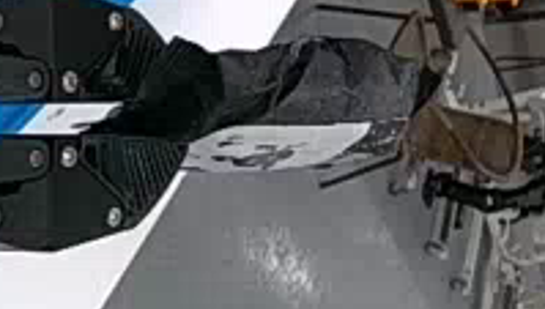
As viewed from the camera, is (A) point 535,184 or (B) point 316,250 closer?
(B) point 316,250

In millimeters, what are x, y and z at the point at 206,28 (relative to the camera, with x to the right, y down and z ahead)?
(-66, -131, 629)

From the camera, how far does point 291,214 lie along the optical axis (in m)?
2.220

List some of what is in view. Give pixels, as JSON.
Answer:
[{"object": "black package", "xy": [332, 83]}]

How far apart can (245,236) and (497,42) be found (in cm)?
347.3

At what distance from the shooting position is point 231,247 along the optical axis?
1930 millimetres

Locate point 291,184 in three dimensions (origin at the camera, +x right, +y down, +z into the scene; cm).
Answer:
(7.8, 10.9, 222.0)

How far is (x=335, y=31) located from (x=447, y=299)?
2084 mm

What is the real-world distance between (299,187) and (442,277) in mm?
1764

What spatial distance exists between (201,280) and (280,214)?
444 mm

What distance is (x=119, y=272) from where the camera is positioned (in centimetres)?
53.8

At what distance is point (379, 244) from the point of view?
111.96 inches

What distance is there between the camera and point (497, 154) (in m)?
1.990

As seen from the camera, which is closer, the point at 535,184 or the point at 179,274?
the point at 179,274

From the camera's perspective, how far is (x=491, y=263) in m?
4.270

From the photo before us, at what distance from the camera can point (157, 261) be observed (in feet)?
5.483

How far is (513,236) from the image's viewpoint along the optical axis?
4.802 meters
